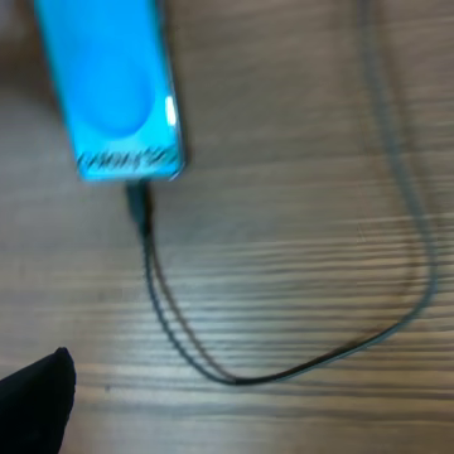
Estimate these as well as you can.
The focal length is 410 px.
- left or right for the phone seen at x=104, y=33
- left
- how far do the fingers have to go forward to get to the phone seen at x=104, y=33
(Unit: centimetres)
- 16.7 cm
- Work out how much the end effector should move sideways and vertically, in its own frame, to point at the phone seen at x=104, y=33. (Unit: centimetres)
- left: 9.1 cm / up: 7.4 cm
